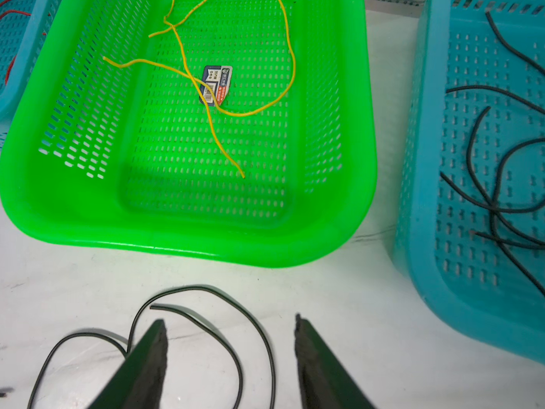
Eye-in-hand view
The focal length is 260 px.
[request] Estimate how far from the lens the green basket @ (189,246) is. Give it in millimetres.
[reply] Approximately 151 mm.
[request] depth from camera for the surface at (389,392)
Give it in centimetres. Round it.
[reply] It's about 22 cm away.
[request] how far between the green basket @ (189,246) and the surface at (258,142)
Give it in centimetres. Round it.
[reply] Looks like 15 cm.
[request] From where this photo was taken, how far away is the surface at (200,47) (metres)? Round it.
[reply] Maybe 0.30 m.
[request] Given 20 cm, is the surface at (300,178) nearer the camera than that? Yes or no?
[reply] No
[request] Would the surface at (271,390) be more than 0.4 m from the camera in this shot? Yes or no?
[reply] No
